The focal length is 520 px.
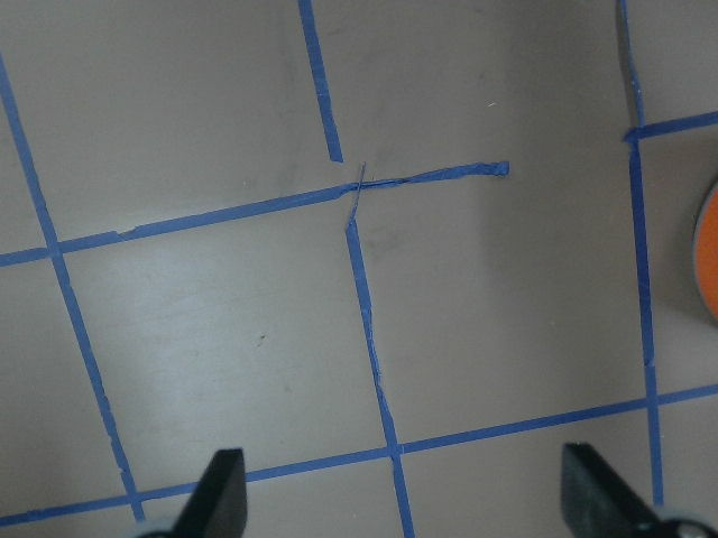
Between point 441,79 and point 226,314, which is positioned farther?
point 226,314

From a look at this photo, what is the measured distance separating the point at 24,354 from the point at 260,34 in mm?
335

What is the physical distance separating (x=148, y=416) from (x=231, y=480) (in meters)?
0.372

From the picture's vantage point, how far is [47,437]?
1.523 ft

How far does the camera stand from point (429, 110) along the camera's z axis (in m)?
0.409

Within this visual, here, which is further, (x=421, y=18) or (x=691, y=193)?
(x=691, y=193)

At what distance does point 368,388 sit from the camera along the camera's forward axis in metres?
0.459

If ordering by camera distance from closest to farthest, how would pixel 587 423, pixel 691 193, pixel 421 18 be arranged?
pixel 421 18, pixel 691 193, pixel 587 423

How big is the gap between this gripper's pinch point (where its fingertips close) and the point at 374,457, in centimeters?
33.3

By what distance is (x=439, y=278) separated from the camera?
1.439 ft

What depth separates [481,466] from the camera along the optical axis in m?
0.477

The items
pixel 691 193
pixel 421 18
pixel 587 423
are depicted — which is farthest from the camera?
pixel 587 423

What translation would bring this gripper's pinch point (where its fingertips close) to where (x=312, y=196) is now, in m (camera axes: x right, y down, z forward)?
(-0.051, -0.118, 0.262)

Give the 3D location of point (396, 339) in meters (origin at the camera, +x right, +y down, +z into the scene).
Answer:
(0.031, 0.059, 0.450)

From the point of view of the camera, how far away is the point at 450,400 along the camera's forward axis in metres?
0.463

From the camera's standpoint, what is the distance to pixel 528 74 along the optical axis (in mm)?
405

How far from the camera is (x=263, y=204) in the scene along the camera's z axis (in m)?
0.423

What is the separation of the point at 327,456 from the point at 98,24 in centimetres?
40.2

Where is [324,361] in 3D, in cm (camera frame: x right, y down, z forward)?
(-3.1, 7.9, 45.3)

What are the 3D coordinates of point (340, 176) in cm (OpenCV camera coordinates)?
(-1.6, -7.6, 41.9)

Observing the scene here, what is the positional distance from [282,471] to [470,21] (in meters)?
0.412

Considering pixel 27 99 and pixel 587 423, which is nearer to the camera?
pixel 27 99

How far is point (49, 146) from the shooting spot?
411 mm

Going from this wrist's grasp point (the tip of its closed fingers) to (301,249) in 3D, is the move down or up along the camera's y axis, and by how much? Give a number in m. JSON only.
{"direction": "up", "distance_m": 0.076}

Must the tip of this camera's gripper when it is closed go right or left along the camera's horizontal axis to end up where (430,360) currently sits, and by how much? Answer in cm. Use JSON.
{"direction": "right", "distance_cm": 4.9}

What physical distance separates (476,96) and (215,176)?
215mm

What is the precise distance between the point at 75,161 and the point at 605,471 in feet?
1.403
